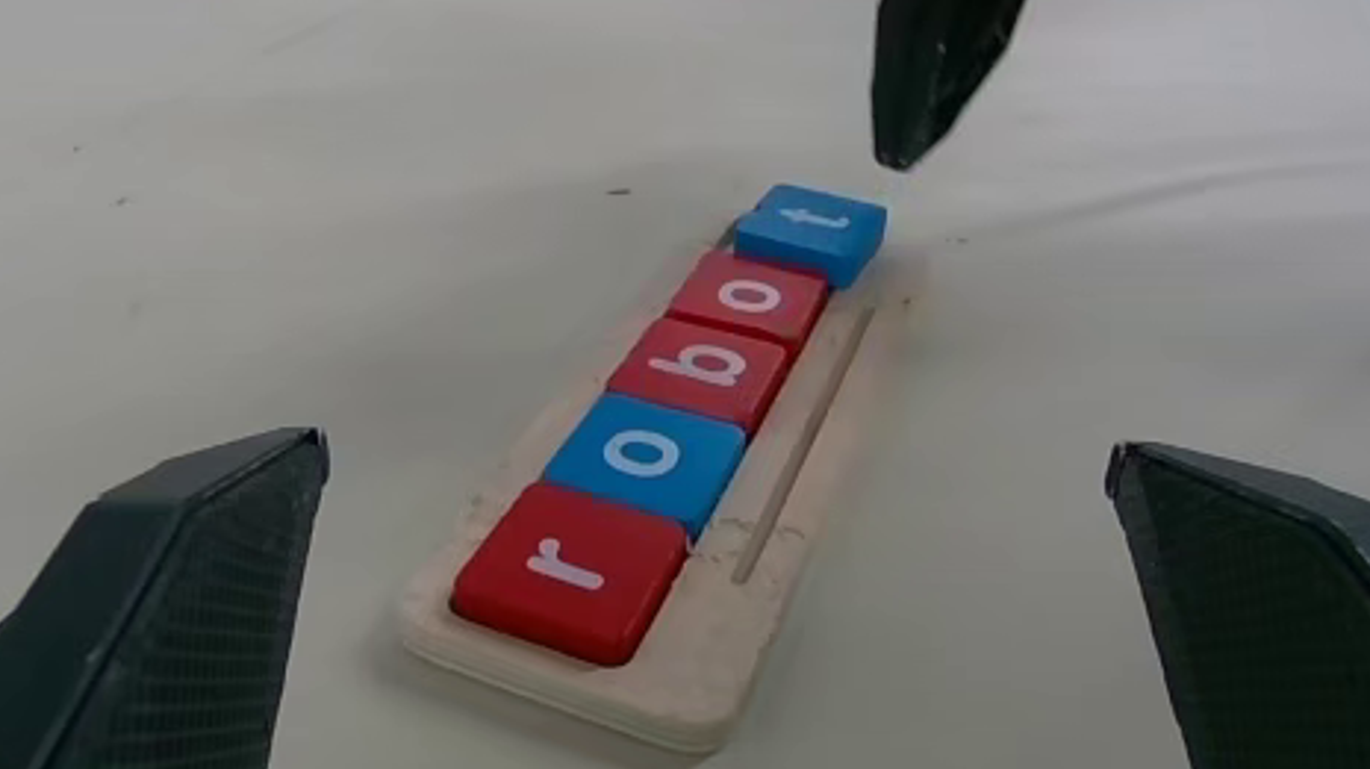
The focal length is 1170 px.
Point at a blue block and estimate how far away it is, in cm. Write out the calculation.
Position in the image: (655, 458)
Opposite edges: (576, 429), (725, 485)
Apparent span = sqrt((725 - 576)^2 + (485 - 429)^2) = 159 px
True span: about 3.0 cm
Distance from the camera = focal length * true span / apparent span = 1170 * 3.0 / 159 = 22.1 cm
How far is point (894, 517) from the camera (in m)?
0.214
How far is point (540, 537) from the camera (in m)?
0.190
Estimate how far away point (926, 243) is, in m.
0.296
